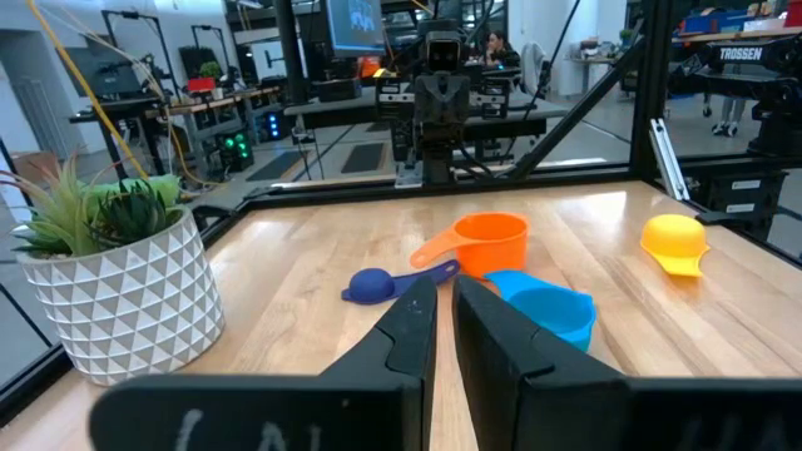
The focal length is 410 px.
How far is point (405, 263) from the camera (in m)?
0.512
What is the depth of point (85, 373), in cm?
34.7
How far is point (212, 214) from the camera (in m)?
0.705
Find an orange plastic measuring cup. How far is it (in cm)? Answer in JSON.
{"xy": [485, 252], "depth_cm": 43.0}
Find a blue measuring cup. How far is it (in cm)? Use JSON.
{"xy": [558, 307], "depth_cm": 34.8}
